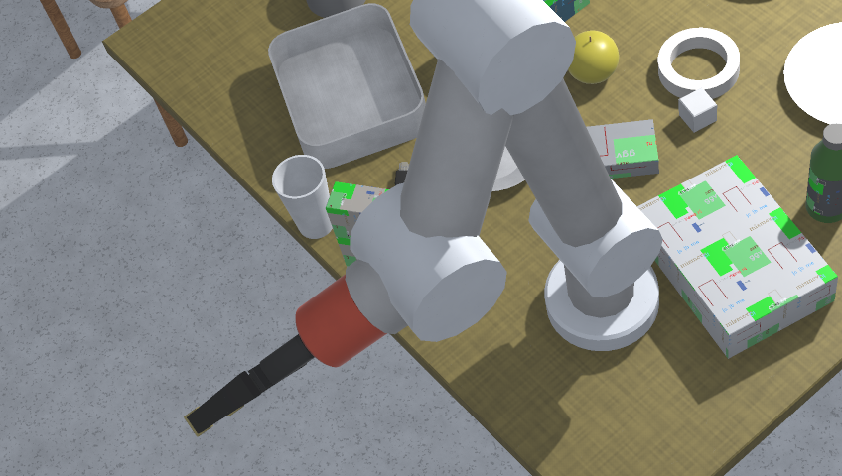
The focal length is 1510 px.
- Can you estimate how far the point at (163,244) is from the point at (670,189), in m?
- approximately 1.39 metres
- What's the camera depth reading for the box at (627,148), in m?
- approximately 1.97 metres
- Give me the direct distance from the bin at (348,84) to the cup at (304,193). Give it in m.
- approximately 0.22 metres
- Range to the cup at (304,193), in m?
- approximately 2.00 metres
- At what distance from the camera does the point at (102,462) appear, in m?
- approximately 2.76 metres
